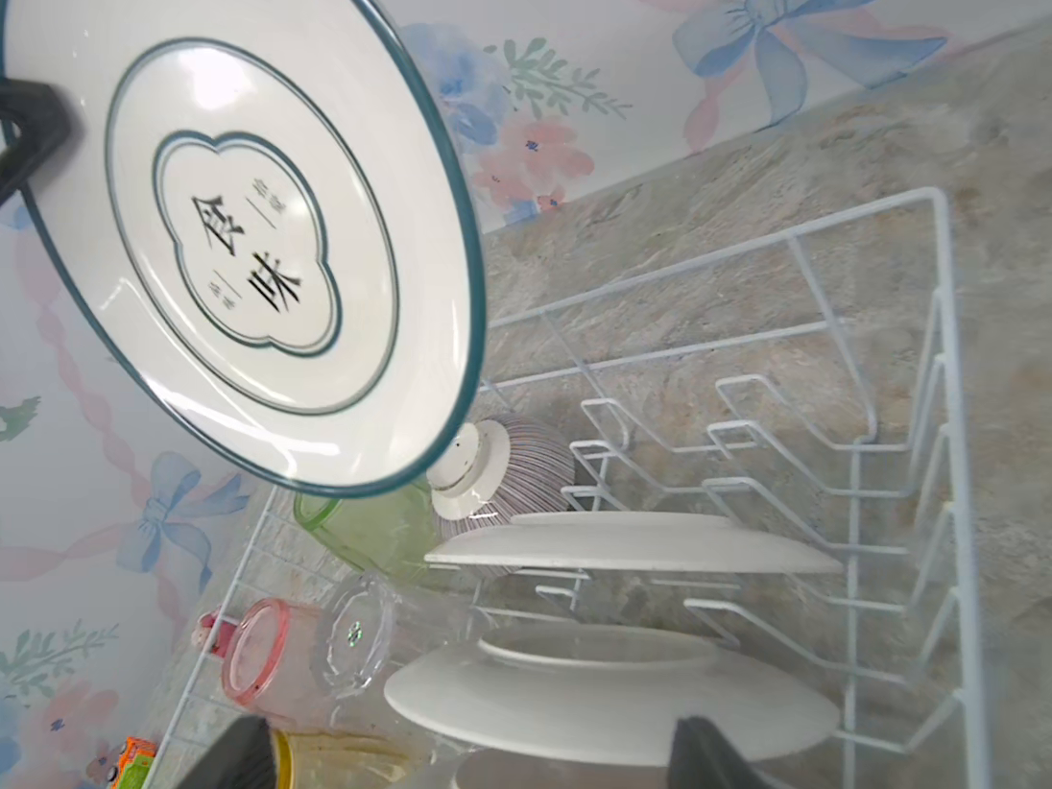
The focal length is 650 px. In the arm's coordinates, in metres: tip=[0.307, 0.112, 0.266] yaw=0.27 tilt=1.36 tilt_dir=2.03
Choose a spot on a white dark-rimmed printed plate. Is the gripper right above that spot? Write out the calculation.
White dark-rimmed printed plate: at (236, 176)
Going straight down, the gripper lands: below the picture
Offset right in the picture ≈ -0.041 m
Offset up in the picture ≈ 0.141 m
Picture right, in the arm's axes = (cos(yaw), sin(yaw)) = (cos(0.27), sin(0.27)) = (0.964, 0.267)
Picture up, in the arm's axes = (-sin(yaw), cos(yaw)) = (-0.267, 0.964)
Move = offset right · picture right + offset up · picture up = -0.041 · (0.964, 0.267) + 0.141 · (-0.267, 0.964) = (-0.077, 0.125) m
Target = tip + move = (0.307, 0.112) + (-0.077, 0.125) = (0.230, 0.237) m
Distance to move = √((-0.077)² + 0.125²) = 0.147 m
Lined up (within 0.02 m)? 0.147 ≥ 0.02, so no
